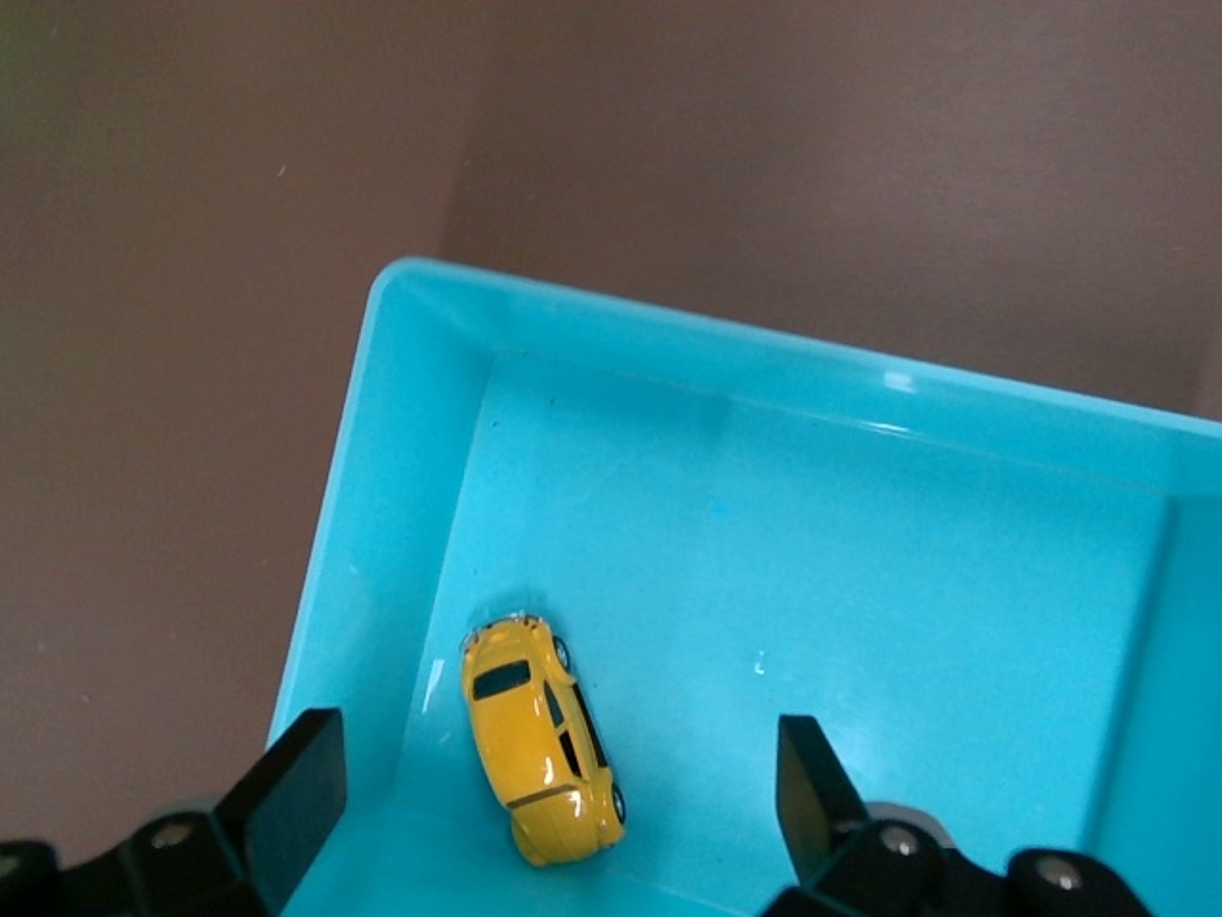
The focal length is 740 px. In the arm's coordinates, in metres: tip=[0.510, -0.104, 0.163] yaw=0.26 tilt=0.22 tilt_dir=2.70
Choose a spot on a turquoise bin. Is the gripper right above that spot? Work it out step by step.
Turquoise bin: pixel (957, 564)
Where the gripper would land: (653, 605)
Error right in the image ≈ 0.129 m
Error up in the image ≈ 0.018 m
Image right, in the arm's axes = (cos(yaw), sin(yaw)) = (cos(0.26), sin(0.26)) = (0.966, 0.257)
Image up, in the arm's axes = (-sin(yaw), cos(yaw)) = (-0.257, 0.966)
Move = error right × image right + error up × image up = 0.129 × (0.966, 0.257) + 0.018 × (-0.257, 0.966) = (0.120, 0.051) m
New position = tip + move = (0.510, -0.104) + (0.120, 0.051) = (0.630, -0.053) m
Distance to move = √(0.120² + 0.051²) = 0.130 m
Lined up (within 0.02 m)? 0.130 ≥ 0.02, so no
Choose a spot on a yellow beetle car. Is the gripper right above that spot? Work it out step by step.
Yellow beetle car: pixel (537, 740)
Where the gripper would land: (653, 605)
Error right in the image ≈ -0.043 m
Error up in the image ≈ -0.050 m
Image right, in the arm's axes = (cos(yaw), sin(yaw)) = (cos(0.26), sin(0.26)) = (0.966, 0.257)
Image up, in the arm's axes = (-sin(yaw), cos(yaw)) = (-0.257, 0.966)
Move = error right × image right + error up × image up = -0.043 × (0.966, 0.257) + (-0.050) × (-0.257, 0.966) = (-0.029, -0.059) m
New position = tip + move = (0.510, -0.104) + (-0.029, -0.059) = (0.481, -0.163) m
Distance to move = √((-0.029)² + (-0.059)²) = 0.066 m
Lined up (within 0.02 m)? 0.066 ≥ 0.02, so no
